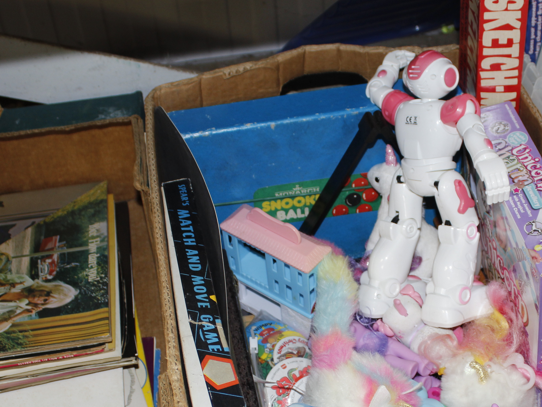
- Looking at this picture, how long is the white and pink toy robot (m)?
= 0.250
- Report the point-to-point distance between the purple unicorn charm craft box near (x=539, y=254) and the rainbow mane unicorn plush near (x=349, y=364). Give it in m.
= 0.194
